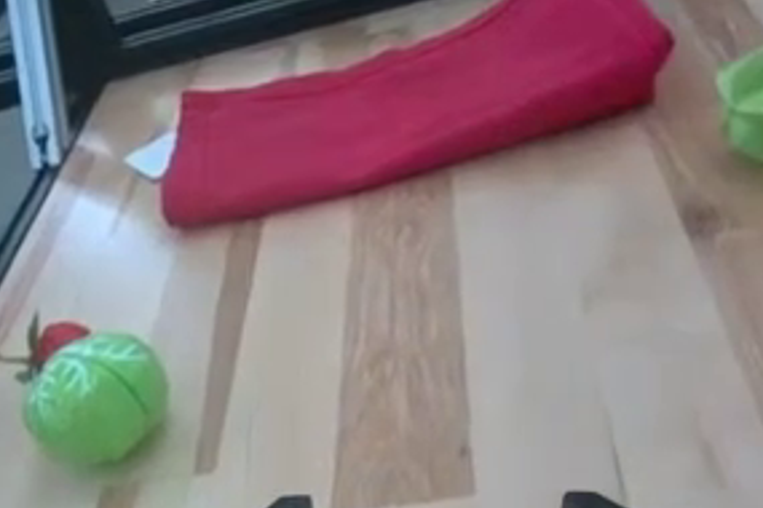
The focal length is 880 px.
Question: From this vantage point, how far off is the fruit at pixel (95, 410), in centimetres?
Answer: 29.7 cm.

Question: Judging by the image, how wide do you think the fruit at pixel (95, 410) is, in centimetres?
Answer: 4.9 cm.

